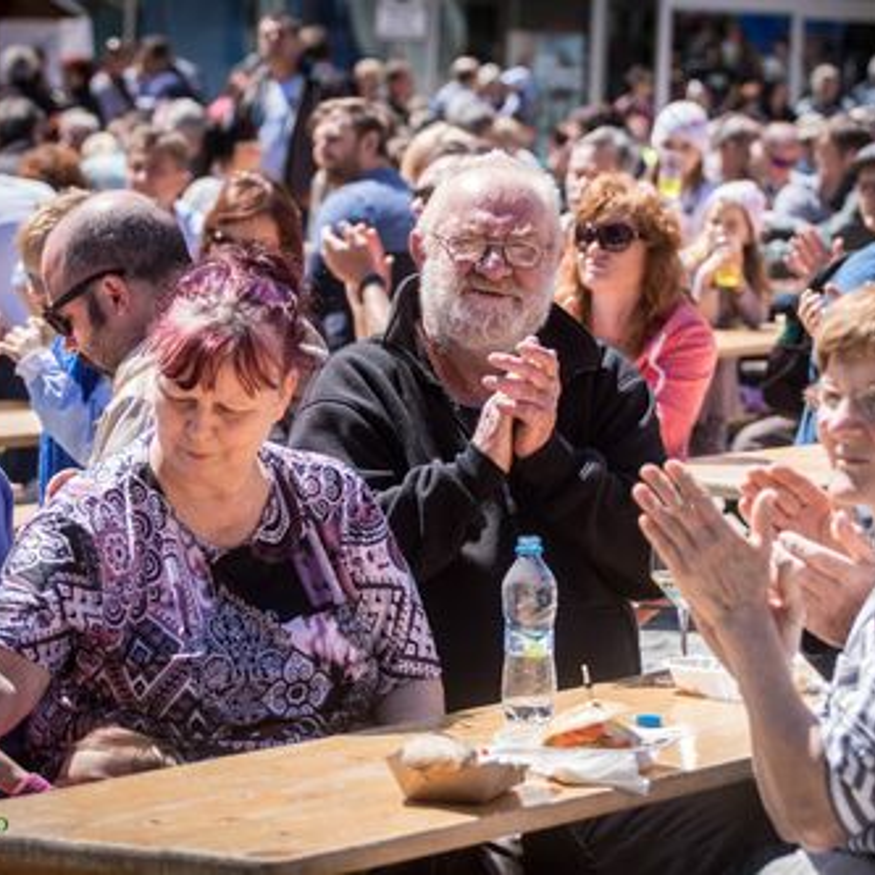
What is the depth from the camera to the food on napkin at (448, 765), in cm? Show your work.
Edge pixels: (387, 764), (526, 770)
Real size across the line of sight ≈ 20.3 cm
Size in pixels = √((526 - 387)² + (770 - 764)²) = 139 px
Focal length ≈ 2380 px
Distance from the camera = focal length · real size / size in pixels = 2380 · 20.3 / 139 = 347.6 cm
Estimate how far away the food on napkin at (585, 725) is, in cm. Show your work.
Edge pixels: (543, 735), (639, 737)
Real size across the line of sight ≈ 15.6 cm
Size in pixels = √((639 - 543)² + (737 - 735)²) = 96 px
Distance from the camera = focal length · real size / size in pixels = 2380 · 15.6 / 96 = 386.8 cm
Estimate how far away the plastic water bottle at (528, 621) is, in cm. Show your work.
Edge pixels: (528, 535), (528, 730)
Real size across the line of sight ≈ 38.0 cm
Size in pixels = 730 - 535 = 195 px
Distance from the camera = focal length · real size / size in pixels = 2380 · 38.0 / 195 = 463.8 cm
